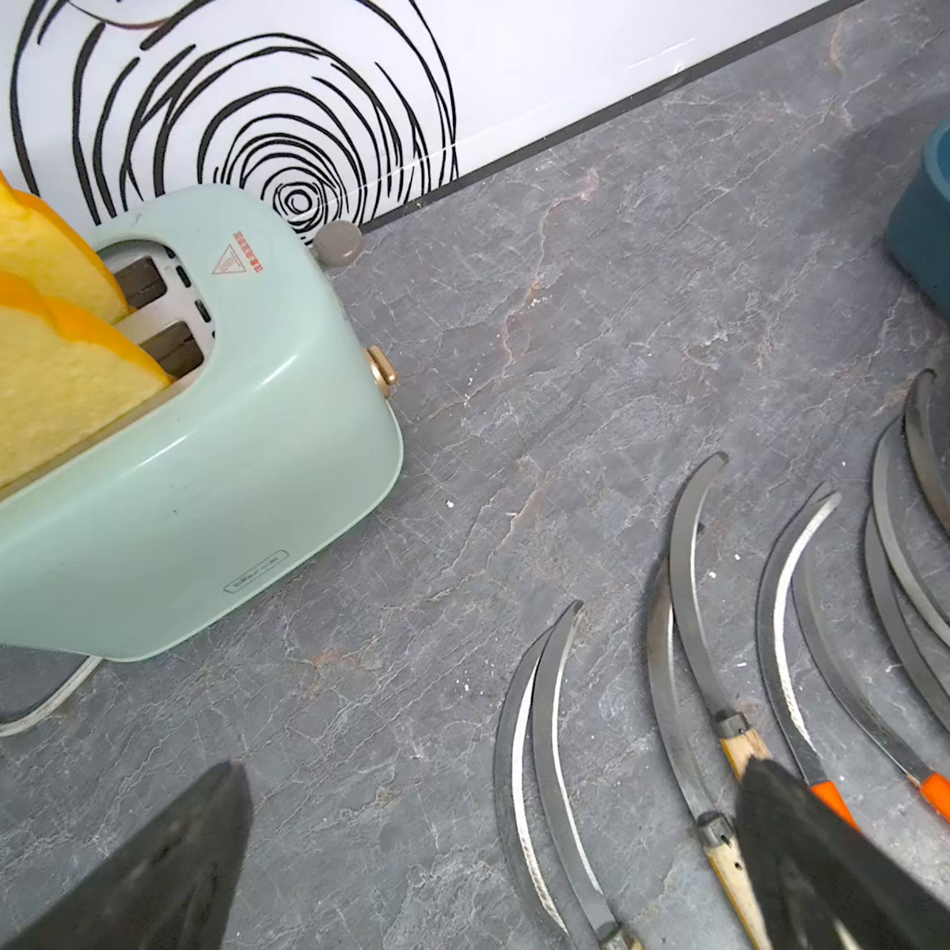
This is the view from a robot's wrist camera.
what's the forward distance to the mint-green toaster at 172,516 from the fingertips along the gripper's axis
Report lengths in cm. 13.7 centimetres
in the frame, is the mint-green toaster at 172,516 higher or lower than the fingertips higher
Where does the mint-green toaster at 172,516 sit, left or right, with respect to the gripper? left
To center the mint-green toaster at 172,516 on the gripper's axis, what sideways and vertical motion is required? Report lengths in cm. left 13.9 centimetres, then down 3.0 centimetres
